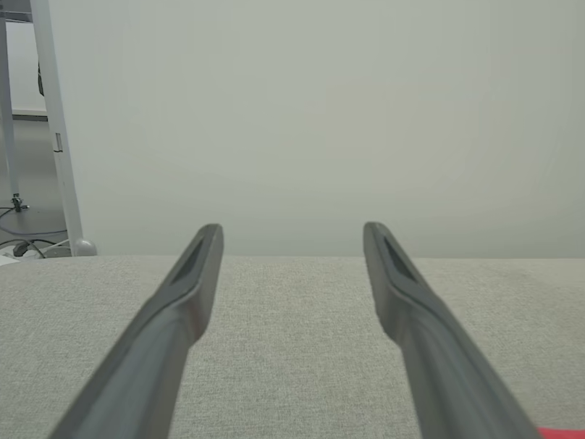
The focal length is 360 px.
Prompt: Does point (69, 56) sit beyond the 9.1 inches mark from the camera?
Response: yes

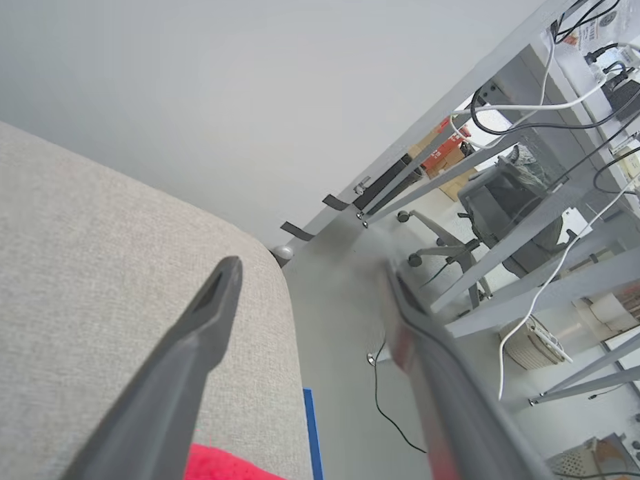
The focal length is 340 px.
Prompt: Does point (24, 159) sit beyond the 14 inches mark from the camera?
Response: no

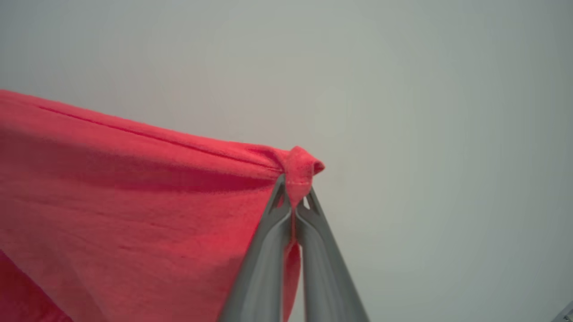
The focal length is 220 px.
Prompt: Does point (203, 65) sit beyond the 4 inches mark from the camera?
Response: yes

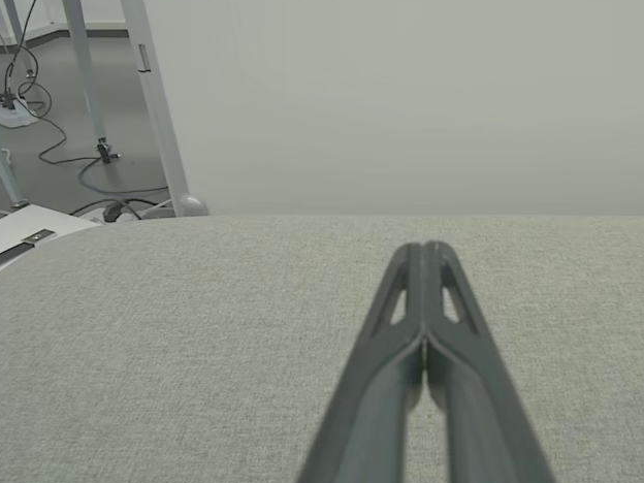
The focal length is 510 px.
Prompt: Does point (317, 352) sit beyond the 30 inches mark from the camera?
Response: no

